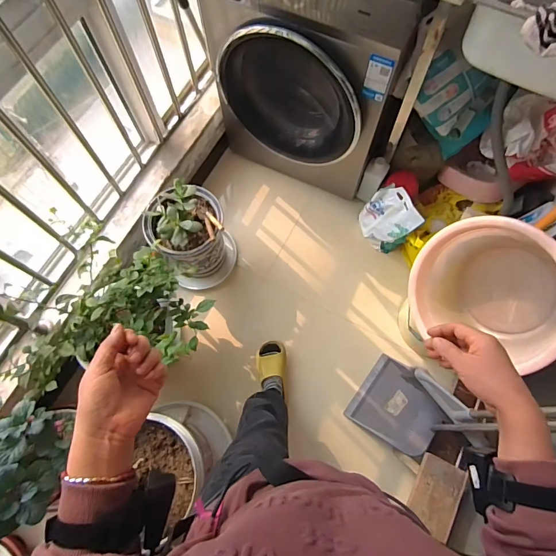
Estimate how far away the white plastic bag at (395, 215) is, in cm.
141.2
